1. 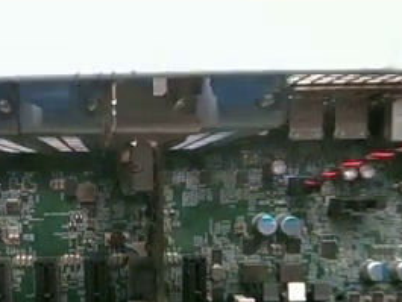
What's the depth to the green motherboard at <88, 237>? The green motherboard at <88, 237> sits about 9.6 inches away.
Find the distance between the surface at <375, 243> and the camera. That's 10.3 inches.
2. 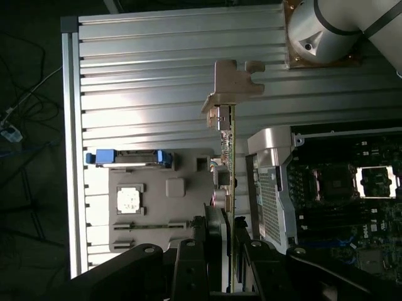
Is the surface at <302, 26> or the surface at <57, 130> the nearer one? The surface at <302, 26>, I think.
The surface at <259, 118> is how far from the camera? That's 21.0 inches.
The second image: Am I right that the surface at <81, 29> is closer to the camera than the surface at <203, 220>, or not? no
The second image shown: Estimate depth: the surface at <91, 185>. It's 20.4 inches away.
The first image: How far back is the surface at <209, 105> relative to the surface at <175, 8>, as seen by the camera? Around 1.7 inches deeper.
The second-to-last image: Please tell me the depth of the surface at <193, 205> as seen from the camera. The depth is 9.9 inches.
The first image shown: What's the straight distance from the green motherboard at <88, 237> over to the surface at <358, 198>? Somewhere around 4.5 inches.
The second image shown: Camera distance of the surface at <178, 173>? About 20.3 inches from the camera.
